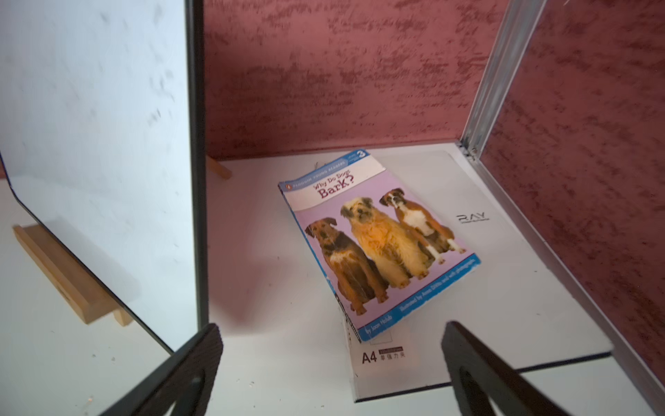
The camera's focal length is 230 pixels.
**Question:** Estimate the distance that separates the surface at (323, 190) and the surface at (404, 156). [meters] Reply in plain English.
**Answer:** The Euclidean distance from the surface at (323, 190) to the surface at (404, 156) measures 0.179 meters.

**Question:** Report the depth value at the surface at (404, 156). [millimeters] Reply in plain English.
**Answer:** The z-distance from the camera to the surface at (404, 156) is 429 millimeters.

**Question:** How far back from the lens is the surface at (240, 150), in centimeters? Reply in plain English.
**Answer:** The camera is separated from the surface at (240, 150) by 47.1 centimeters.

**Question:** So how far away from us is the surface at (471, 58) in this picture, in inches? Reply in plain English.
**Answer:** The surface at (471, 58) sits 15.3 inches from the camera.

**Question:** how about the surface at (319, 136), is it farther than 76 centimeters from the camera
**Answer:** No

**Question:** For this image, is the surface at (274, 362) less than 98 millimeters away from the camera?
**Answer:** No

